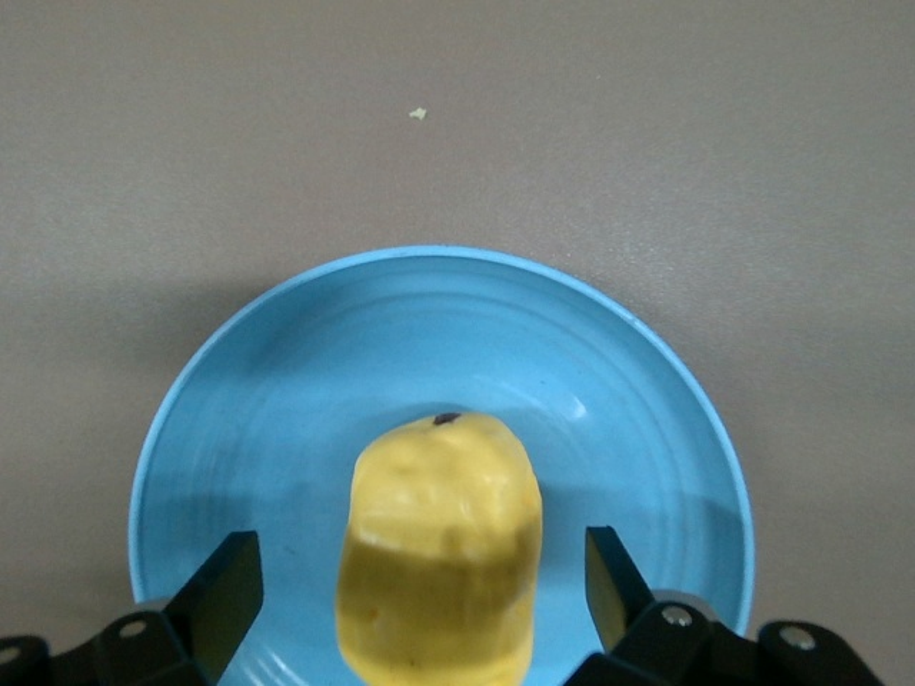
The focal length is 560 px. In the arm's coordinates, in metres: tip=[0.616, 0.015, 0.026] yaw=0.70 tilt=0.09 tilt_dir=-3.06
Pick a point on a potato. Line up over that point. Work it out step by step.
Potato: pixel (443, 565)
Where the gripper would land: (424, 546)
Gap right in the image ≈ 0.007 m
Gap up in the image ≈ 0.004 m
Image right, in the arm's axes = (cos(yaw), sin(yaw)) = (cos(0.70), sin(0.70)) = (0.765, 0.644)
Image up, in the arm's axes = (-sin(yaw), cos(yaw)) = (-0.644, 0.765)
Move = gap right × image right + gap up × image up = 0.007 × (0.765, 0.644) + 0.004 × (-0.644, 0.765) = (0.003, 0.008) m
New position = tip + move = (0.616, 0.015) + (0.003, 0.008) = (0.619, 0.023) m
Distance to move = √(0.003² + 0.008²) = 0.009 m
Lined up to begin with (within 0.02 m)? 0.009 < 0.02, so yes
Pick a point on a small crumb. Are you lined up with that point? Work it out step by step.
Small crumb: pixel (416, 115)
Where the gripper would land: (424, 546)
Gap right in the image ≈ -0.005 m
Gap up in the image ≈ 0.136 m
Image right, in the arm's axes = (cos(yaw), sin(yaw)) = (cos(0.70), sin(0.70)) = (0.765, 0.644)
Image up, in the arm's axes = (-sin(yaw), cos(yaw)) = (-0.644, 0.765)
Move = gap right × image right + gap up × image up = -0.005 × (0.765, 0.644) + 0.136 × (-0.644, 0.765) = (-0.091, 0.101) m
New position = tip + move = (0.616, 0.015) + (-0.091, 0.101) = (0.525, 0.116) m
Distance to move = √((-0.091)² + 0.101²) = 0.136 m
Lined up (within 0.02 m)? 0.136 ≥ 0.02, so no
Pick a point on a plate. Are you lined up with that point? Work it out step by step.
Plate: pixel (428, 330)
Where the gripper would land: (424, 546)
Gap right in the image ≈ 0.000 m
Gap up in the image ≈ 0.063 m
Image right, in the arm's axes = (cos(yaw), sin(yaw)) = (cos(0.70), sin(0.70)) = (0.765, 0.644)
Image up, in the arm's axes = (-sin(yaw), cos(yaw)) = (-0.644, 0.765)
Move = gap right × image right + gap up × image up = 0.000 × (0.765, 0.644) + 0.063 × (-0.644, 0.765) = (-0.041, 0.048) m
New position = tip + move = (0.616, 0.015) + (-0.041, 0.048) = (0.575, 0.063) m
Distance to move = √((-0.041)² + 0.048²) = 0.063 m
Lined up (within 0.02 m)? 0.063 ≥ 0.02, so no
